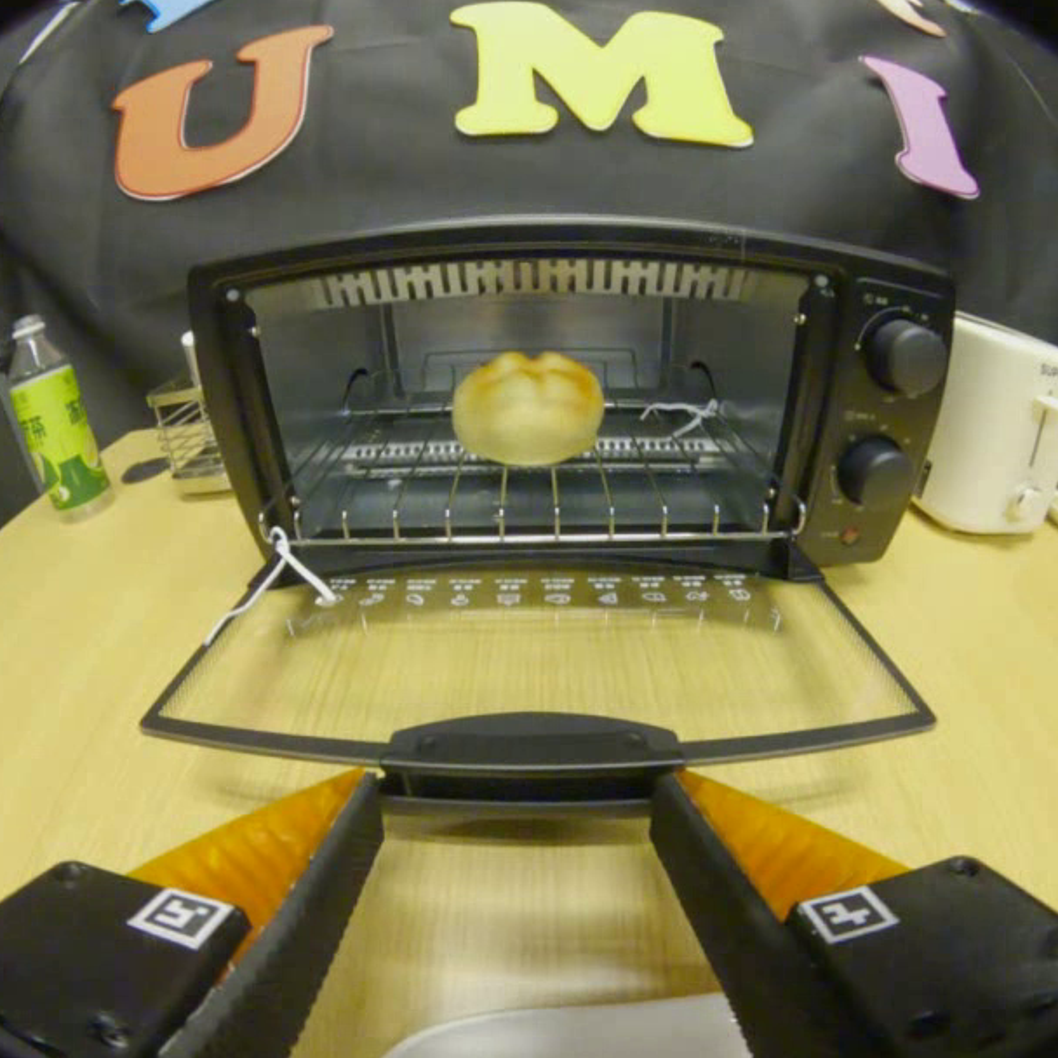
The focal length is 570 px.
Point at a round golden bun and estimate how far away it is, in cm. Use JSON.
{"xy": [526, 406], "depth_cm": 23.3}
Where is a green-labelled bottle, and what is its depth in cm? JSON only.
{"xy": [53, 418], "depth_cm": 32.1}
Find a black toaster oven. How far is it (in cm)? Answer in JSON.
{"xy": [872, 411], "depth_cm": 20.6}
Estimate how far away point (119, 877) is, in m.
0.07
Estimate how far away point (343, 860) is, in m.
0.11
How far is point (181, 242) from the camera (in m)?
0.46
